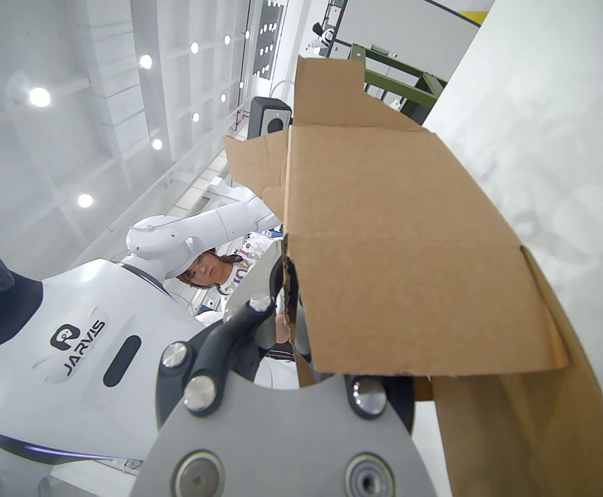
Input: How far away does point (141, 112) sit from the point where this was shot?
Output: 429.1 centimeters
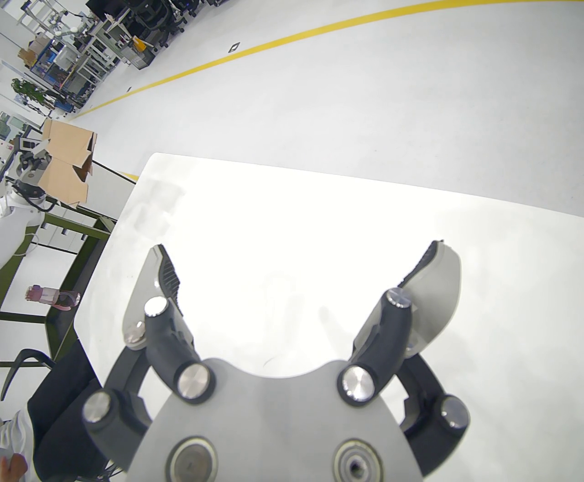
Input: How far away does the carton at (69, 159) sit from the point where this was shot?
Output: 42.1 centimeters
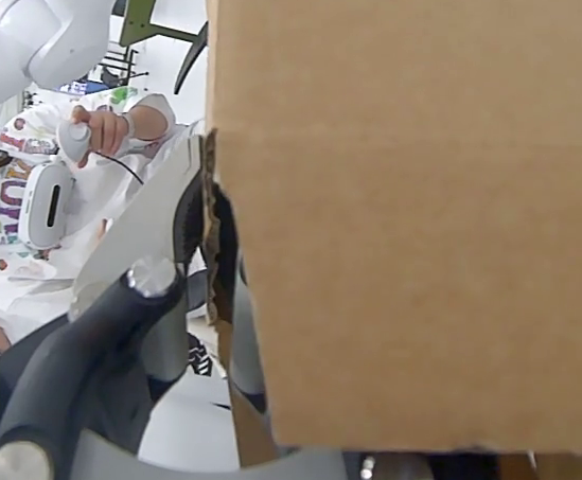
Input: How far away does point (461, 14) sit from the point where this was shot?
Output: 8.9 centimeters
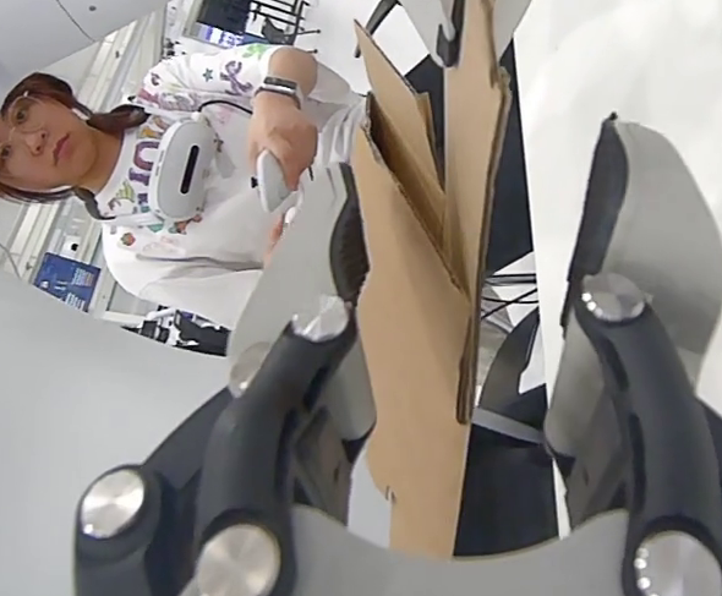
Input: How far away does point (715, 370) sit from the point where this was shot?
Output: 26.8 centimeters
